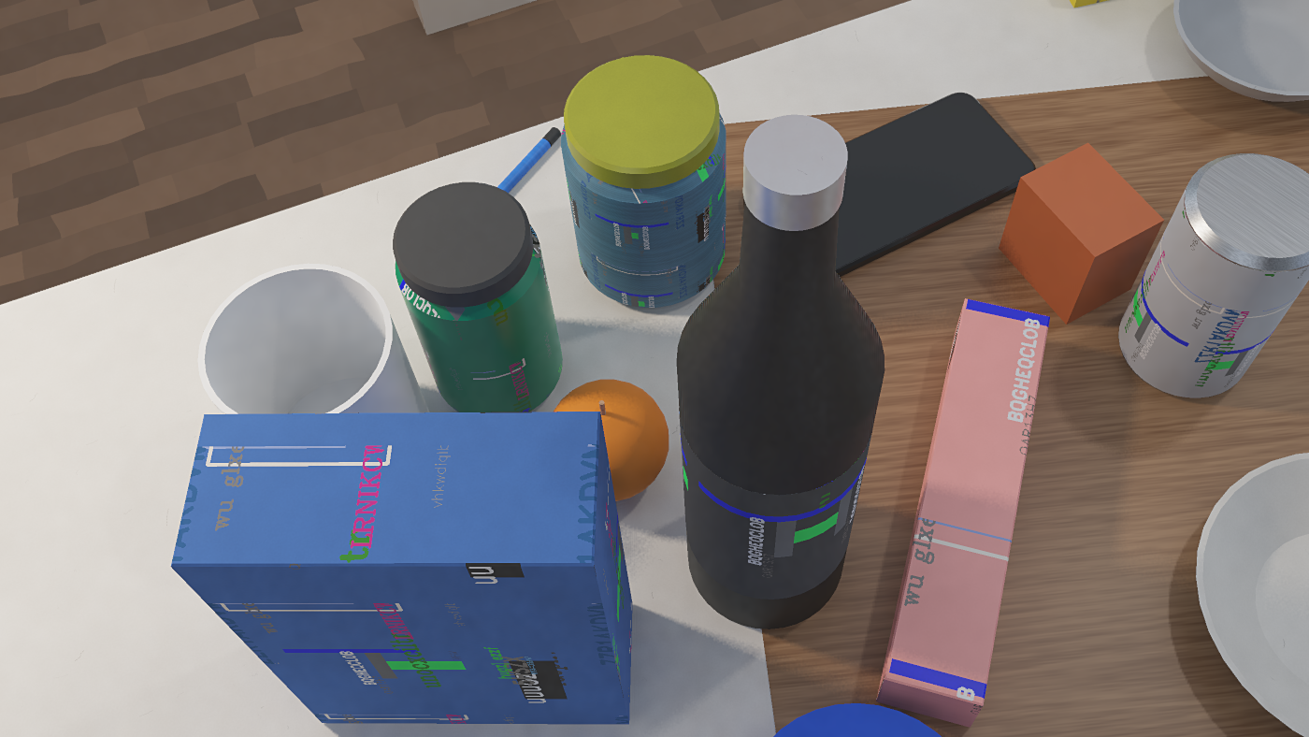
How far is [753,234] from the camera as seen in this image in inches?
15.58

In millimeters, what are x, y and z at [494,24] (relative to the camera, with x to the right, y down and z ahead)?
(-260, -557, 2102)

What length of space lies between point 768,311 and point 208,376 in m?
0.29

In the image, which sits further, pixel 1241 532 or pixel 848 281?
pixel 848 281

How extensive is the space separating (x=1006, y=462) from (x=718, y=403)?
0.22 m

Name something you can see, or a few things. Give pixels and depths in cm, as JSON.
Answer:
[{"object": "bottle", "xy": [778, 392], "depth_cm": 44.0}, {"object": "box", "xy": [418, 562], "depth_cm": 43.2}]

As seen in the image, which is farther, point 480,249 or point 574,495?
point 480,249

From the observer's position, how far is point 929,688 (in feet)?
1.84

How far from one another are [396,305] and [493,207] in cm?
14.6

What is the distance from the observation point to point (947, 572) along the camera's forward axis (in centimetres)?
58.8

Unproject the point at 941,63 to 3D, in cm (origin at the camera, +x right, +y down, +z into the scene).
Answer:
(17.5, -18.7, 79.3)

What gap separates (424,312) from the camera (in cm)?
59.4

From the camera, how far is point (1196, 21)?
78.5 cm

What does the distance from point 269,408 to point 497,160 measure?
0.678ft

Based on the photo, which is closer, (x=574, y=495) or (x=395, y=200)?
(x=574, y=495)

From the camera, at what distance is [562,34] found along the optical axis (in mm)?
2085

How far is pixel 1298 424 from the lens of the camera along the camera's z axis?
0.66 meters

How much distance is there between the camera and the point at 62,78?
208.4 cm
